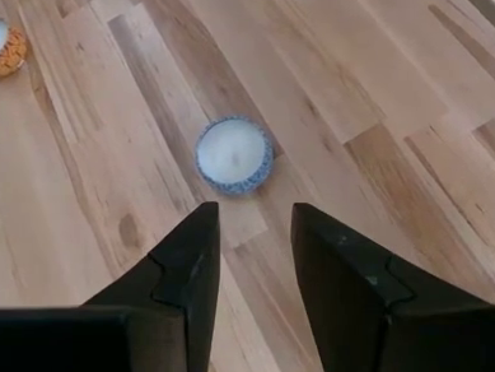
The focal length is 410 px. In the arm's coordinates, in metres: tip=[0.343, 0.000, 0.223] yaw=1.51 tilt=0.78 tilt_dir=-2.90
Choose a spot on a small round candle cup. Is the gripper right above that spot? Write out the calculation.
Small round candle cup: pixel (233, 147)
Where the gripper would land: (321, 279)
Gap right in the picture ≈ -0.059 m
Gap up in the picture ≈ 0.103 m
Picture right, in the arm's axes = (cos(yaw), sin(yaw)) = (cos(1.51), sin(1.51)) = (0.061, 0.998)
Picture up, in the arm's axes = (-sin(yaw), cos(yaw)) = (-0.998, 0.061)
Move = gap right × picture right + gap up × picture up = -0.059 × (0.061, 0.998) + 0.103 × (-0.998, 0.061) = (-0.106, -0.053) m
New position = tip + move = (0.343, 0.000) + (-0.106, -0.053) = (0.237, -0.053) m
Length of the move = √((-0.106)² + (-0.053)²) = 0.119 m
Lined up (within 0.02 m)? 0.119 ≥ 0.02, so no
